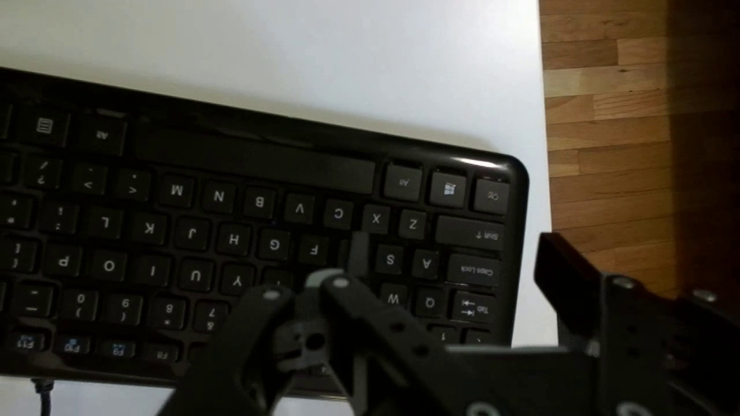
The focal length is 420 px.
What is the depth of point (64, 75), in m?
0.206
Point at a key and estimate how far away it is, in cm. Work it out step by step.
Pixel: (427, 264)
Opposite edges: (423, 279), (427, 250)
Apparent size = sqrt((427 - 423)^2 + (279 - 250)^2) = 29 px
Real size ≈ 1.5 cm
Depth = focal length * real size / apparent size = 420 * 1.5 / 29 = 21.7 cm
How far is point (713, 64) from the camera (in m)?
1.019
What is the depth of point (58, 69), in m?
0.205
